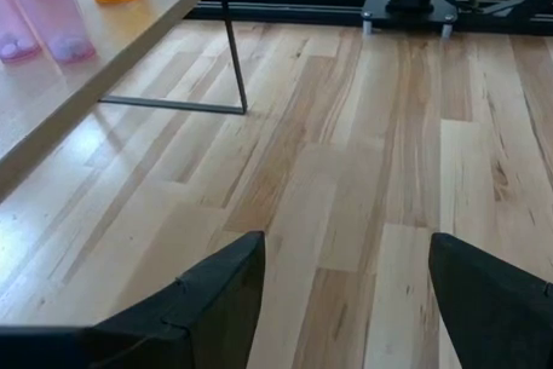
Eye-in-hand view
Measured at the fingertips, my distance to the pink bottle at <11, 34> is 241 mm.
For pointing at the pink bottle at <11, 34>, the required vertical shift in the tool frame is up.
